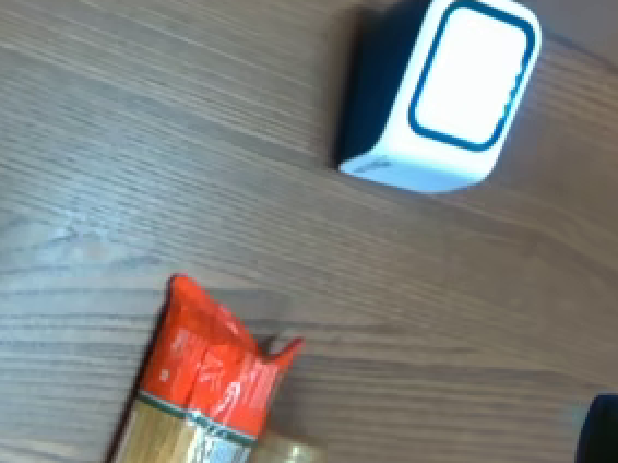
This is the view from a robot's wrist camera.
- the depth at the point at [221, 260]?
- approx. 450 mm
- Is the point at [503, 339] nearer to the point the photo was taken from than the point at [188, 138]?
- no
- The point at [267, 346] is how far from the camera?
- approx. 468 mm
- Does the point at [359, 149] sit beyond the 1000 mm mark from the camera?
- no
